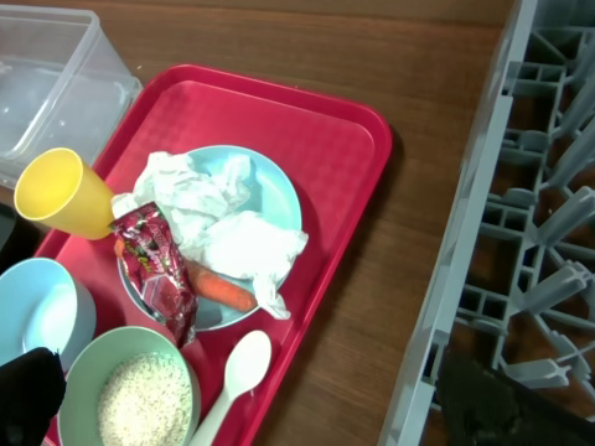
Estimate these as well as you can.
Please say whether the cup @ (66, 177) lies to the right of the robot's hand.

no

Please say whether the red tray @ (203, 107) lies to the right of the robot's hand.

no

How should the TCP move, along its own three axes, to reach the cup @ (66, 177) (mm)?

The hand-frame displacement from the fingertips to the cup @ (66, 177) is 187 millimetres left, 57 millimetres down and 316 millimetres forward.

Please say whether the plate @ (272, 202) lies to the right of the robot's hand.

yes

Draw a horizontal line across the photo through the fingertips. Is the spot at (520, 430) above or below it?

In the photo, the spot at (520, 430) is below the fingertips.

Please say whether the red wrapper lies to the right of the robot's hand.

no

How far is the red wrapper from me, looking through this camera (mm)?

The camera is separated from the red wrapper by 358 millimetres.

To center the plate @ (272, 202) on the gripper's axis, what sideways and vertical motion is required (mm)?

In the gripper frame, pointing the fingers straight at the plate @ (272, 202) calls for a shift of 21 millimetres right and 71 millimetres down.

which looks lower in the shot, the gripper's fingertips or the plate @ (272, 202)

The gripper's fingertips are lower in the shot.

